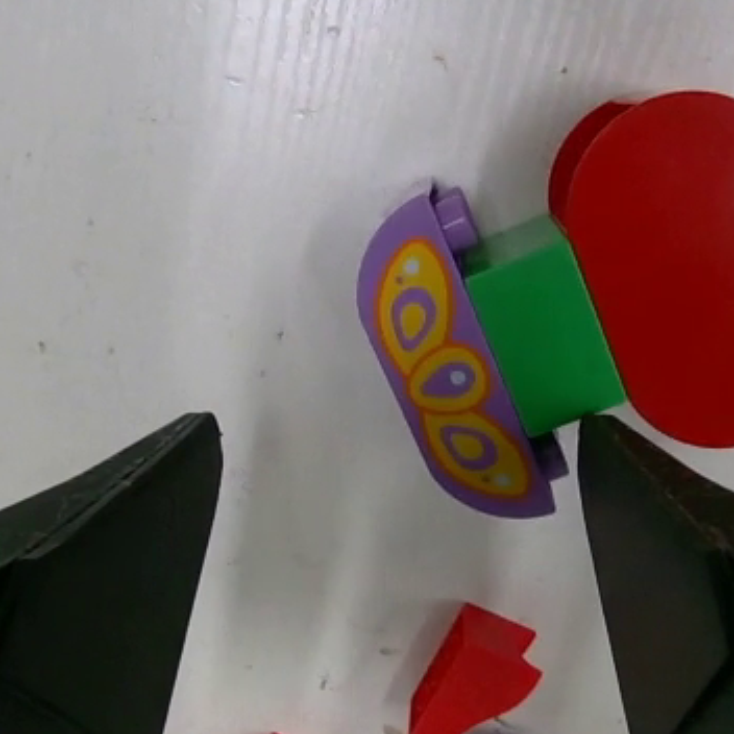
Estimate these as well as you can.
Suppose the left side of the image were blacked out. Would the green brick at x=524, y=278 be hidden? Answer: no
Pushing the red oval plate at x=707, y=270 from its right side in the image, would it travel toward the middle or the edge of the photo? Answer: the middle
